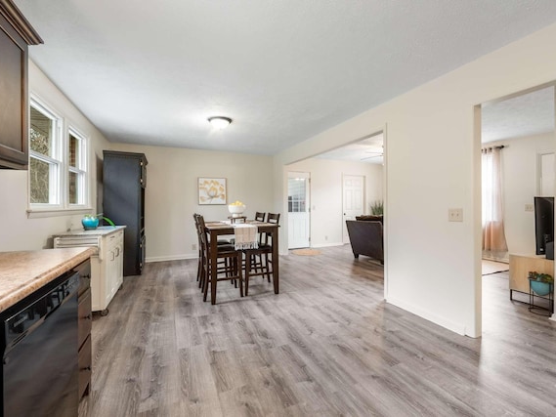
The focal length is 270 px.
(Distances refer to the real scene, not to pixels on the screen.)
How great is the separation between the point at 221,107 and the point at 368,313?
2.96m

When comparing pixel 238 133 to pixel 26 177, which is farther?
pixel 238 133

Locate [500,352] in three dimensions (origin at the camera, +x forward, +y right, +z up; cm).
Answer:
(202, 172, -111)

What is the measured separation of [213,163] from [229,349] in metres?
4.55

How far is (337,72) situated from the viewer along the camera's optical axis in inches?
97.6

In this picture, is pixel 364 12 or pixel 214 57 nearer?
pixel 364 12

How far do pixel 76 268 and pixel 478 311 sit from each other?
2932 mm

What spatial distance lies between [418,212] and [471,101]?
1096mm

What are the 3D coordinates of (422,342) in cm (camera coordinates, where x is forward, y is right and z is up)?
(219, 120, -111)

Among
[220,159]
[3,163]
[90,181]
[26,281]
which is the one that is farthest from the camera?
[220,159]

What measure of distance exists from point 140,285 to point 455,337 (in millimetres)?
3846

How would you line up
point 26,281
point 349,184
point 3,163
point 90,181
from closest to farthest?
1. point 26,281
2. point 3,163
3. point 90,181
4. point 349,184

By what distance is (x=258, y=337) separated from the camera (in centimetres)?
233

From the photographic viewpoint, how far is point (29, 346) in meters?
0.90

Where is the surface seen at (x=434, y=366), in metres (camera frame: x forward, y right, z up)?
(1.86, 1.11, -1.12)

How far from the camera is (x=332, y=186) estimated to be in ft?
24.2

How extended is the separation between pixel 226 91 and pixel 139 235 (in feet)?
9.29

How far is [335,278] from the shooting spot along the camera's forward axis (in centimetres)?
411

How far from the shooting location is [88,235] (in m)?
2.76

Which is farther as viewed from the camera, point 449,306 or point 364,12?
point 449,306

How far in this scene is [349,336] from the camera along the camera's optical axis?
7.59 ft

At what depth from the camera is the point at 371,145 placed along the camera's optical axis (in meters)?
5.48

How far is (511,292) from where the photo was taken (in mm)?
3125
